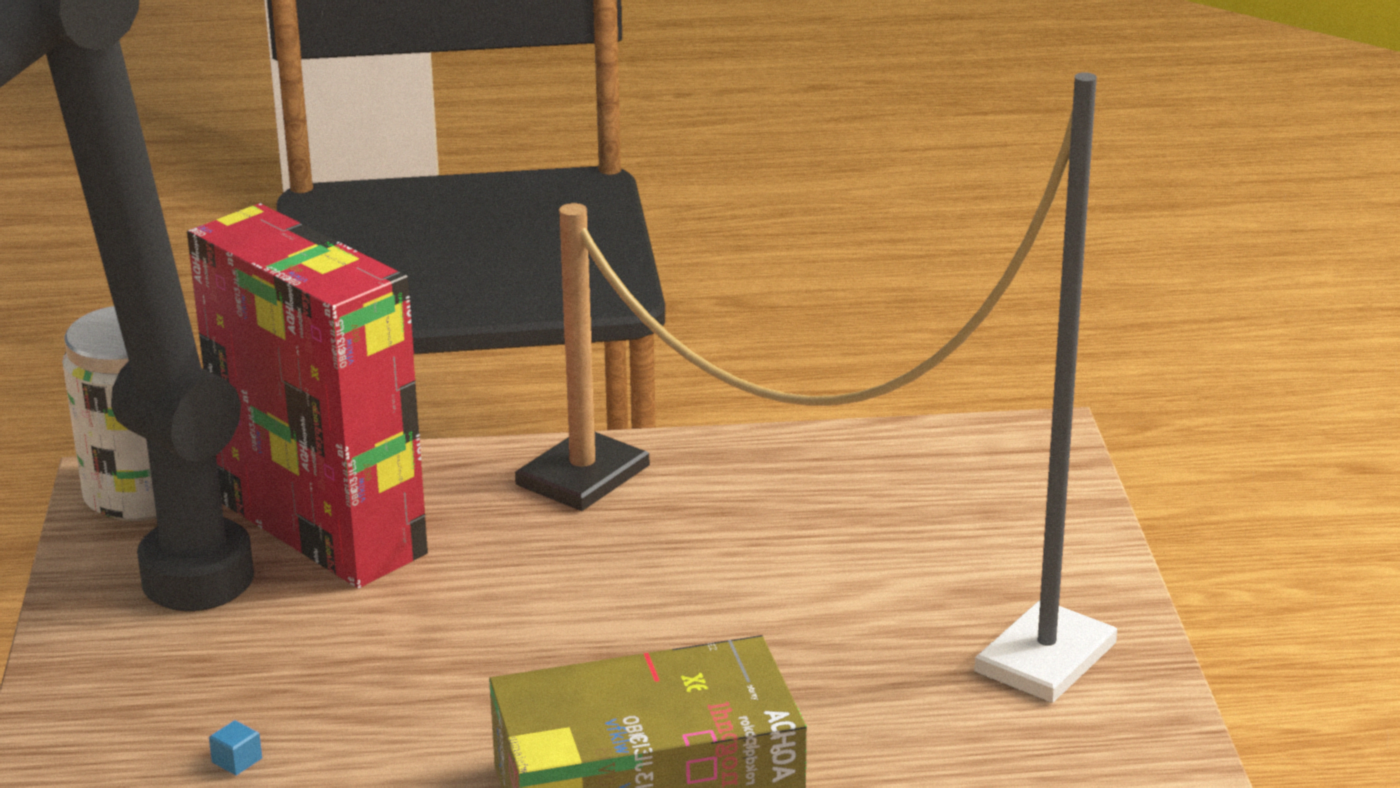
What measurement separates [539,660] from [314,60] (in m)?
2.401

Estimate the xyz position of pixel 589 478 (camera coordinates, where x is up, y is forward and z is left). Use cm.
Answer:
(-6.2, 187.2, 8.1)

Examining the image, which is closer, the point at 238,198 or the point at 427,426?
the point at 427,426

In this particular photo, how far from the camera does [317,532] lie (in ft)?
5.862

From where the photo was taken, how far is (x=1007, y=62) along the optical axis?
4.692m

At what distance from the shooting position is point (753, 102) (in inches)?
178.81

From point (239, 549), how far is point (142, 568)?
2.62 inches

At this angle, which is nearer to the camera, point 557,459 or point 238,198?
point 557,459

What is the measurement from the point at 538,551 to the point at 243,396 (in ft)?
0.765

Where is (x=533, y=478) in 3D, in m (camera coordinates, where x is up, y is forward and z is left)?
(-0.062, 1.876, 0.122)

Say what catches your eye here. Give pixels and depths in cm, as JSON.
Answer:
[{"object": "cube", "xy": [235, 747], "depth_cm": 158.5}]

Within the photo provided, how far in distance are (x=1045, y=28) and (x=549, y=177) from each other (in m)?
1.910

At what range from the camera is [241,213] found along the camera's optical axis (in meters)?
1.790

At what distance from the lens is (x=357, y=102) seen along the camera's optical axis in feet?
13.079

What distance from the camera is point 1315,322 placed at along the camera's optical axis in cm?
380.0

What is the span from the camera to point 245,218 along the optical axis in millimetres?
1783

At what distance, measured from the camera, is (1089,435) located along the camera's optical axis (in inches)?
76.69

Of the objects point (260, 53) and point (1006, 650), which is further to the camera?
point (260, 53)
